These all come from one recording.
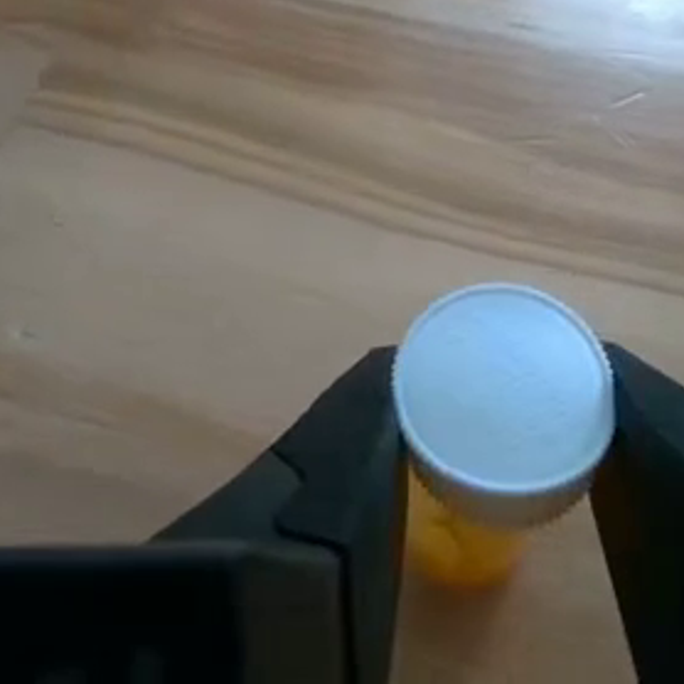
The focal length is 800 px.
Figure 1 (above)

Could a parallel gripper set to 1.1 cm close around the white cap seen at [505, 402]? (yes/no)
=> no
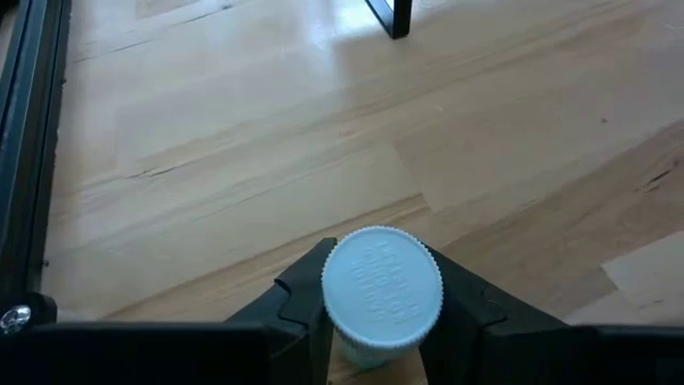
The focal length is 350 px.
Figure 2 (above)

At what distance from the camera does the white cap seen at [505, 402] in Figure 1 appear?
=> approximately 9.0 cm
